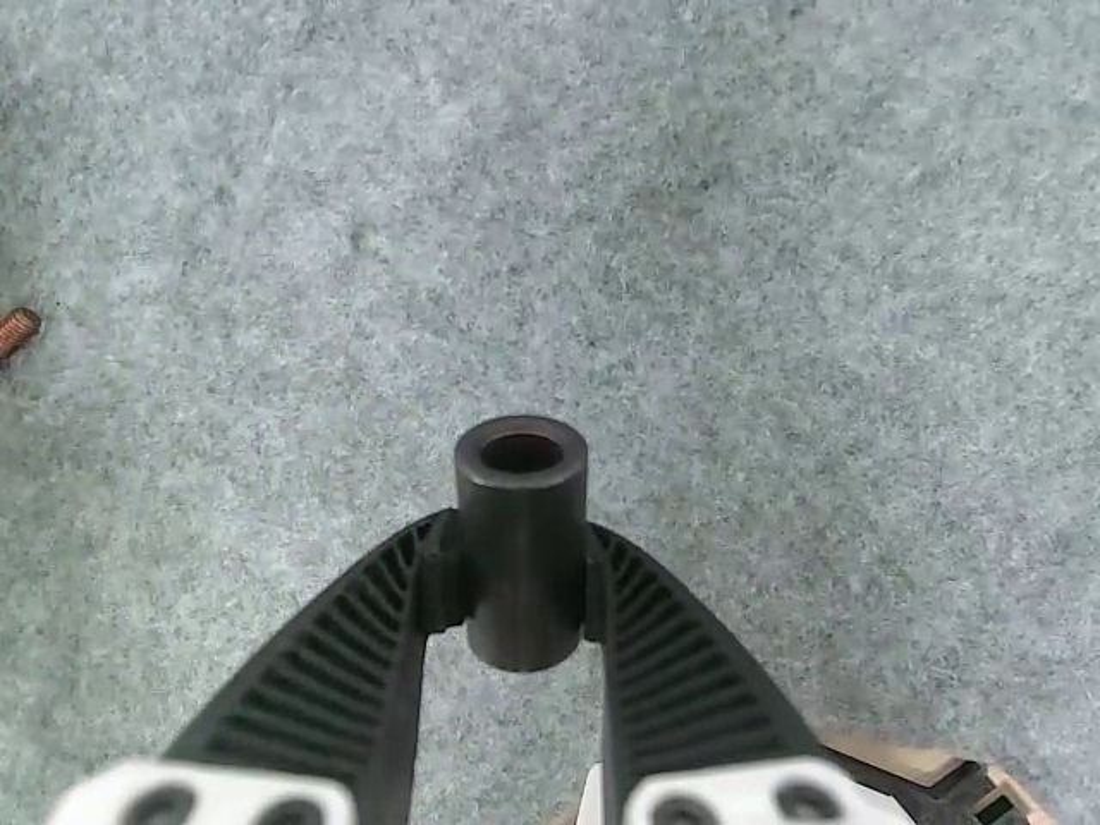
* **the sleeve located at x=519, y=499 tip-to-tip length:** 0.043 m
* **object width the sleeve located at x=519, y=499:** 0.019 m
* **depth to the sleeve located at x=519, y=499:** 0.110 m
